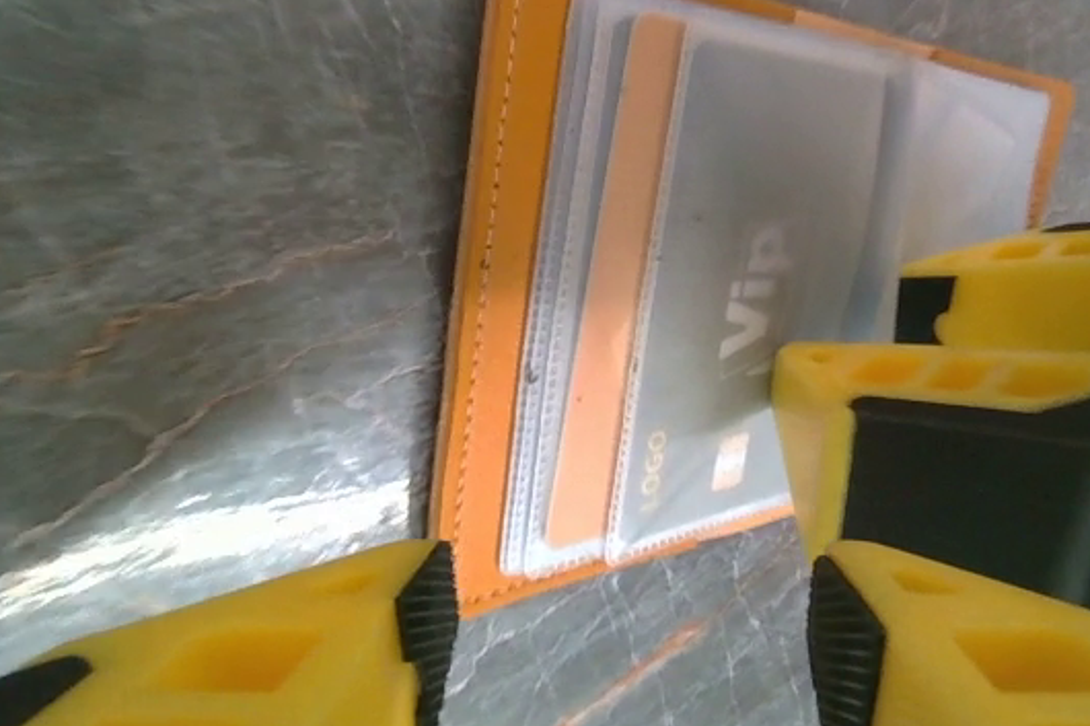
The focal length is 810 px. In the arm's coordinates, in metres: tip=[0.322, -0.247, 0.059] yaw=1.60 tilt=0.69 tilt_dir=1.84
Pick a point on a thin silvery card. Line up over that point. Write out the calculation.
Thin silvery card: at (766, 184)
Where the gripper would land: (479, 454)
Offset right in the picture ≈ 0.057 m
Offset up in the picture ≈ 0.034 m
Picture right, in the arm's axes = (cos(yaw), sin(yaw)) = (cos(1.60), sin(1.60)) = (-0.029, 1.000)
Picture up, in the arm's axes = (-sin(yaw), cos(yaw)) = (-1.000, -0.029)
Move = offset right × picture right + offset up × picture up = 0.057 × (-0.029, 1.000) + 0.034 × (-1.000, -0.029) = (-0.036, 0.056) m
New position = tip + move = (0.322, -0.247) + (-0.036, 0.056) = (0.286, -0.191) m
Distance to move = √((-0.036)² + 0.056²) = 0.067 m
Lined up before the move (within 0.02 m)? 0.067 ≥ 0.02, so no
